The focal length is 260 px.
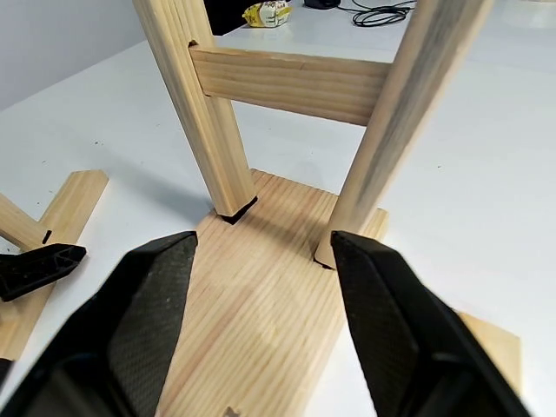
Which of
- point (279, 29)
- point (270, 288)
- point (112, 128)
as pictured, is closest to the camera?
point (270, 288)

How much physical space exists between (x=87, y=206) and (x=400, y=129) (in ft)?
1.037

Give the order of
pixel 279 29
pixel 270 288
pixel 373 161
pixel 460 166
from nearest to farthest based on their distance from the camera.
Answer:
pixel 373 161 → pixel 270 288 → pixel 460 166 → pixel 279 29

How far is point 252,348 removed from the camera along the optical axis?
15.6 cm

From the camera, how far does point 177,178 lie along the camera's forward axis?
30.7 cm

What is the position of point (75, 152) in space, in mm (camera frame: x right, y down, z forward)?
(-287, -105, 388)

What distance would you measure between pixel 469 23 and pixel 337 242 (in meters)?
0.078

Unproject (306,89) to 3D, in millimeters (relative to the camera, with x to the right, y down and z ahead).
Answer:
(17, -65, 129)

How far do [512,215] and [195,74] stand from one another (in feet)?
0.830

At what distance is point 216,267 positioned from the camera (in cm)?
19.6

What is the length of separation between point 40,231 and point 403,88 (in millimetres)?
314

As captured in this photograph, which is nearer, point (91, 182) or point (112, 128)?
point (91, 182)

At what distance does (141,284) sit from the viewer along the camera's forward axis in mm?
65

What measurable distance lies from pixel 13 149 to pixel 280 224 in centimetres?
50.2

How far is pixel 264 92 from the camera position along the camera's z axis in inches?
5.63

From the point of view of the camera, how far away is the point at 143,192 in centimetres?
30.2

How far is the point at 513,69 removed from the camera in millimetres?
335

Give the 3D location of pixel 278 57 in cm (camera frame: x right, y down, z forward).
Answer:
(0.4, -8.1, 12.8)

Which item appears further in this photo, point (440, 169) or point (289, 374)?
point (440, 169)

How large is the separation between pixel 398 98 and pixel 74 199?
12.81 inches

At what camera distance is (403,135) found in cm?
10.6

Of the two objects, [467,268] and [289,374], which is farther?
[467,268]

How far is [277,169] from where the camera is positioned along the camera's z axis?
287mm
